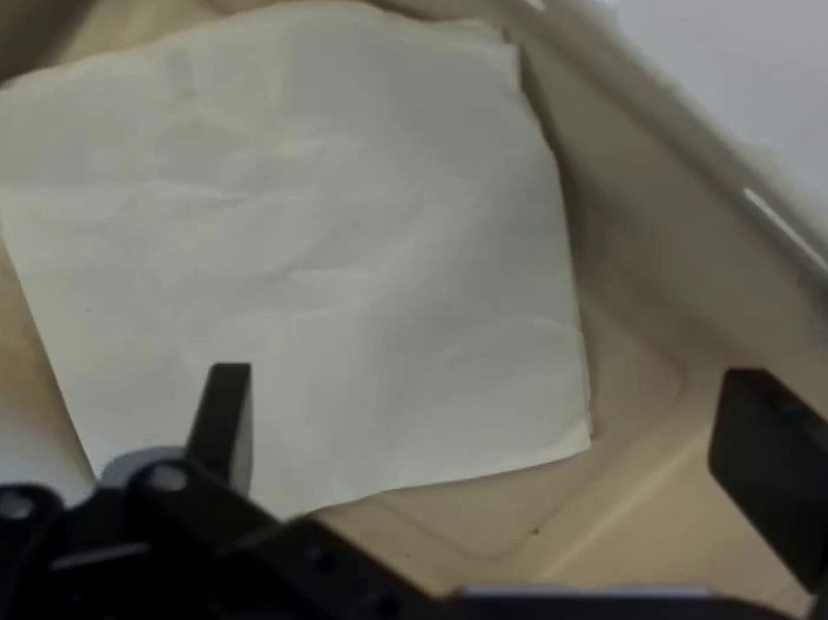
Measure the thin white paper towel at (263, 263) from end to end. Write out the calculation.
Actual size: about 12.3 cm
Endpoints: (32, 310), (562, 204)
Apparent size = sqrt((562 - 32)^2 + (310 - 204)^2) = 540 px
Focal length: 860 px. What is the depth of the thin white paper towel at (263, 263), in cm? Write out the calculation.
Depth = focal length * actual size / apparent size = 860 * 12.3 / 540 = 19.6 cm
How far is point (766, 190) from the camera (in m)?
0.16
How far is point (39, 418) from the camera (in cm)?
20.1
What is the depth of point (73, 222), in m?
0.19
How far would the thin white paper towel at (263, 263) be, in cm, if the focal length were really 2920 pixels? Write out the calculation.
Depth = focal length * actual size / apparent size = 2920 * 12.3 / 540 = 66.5 cm
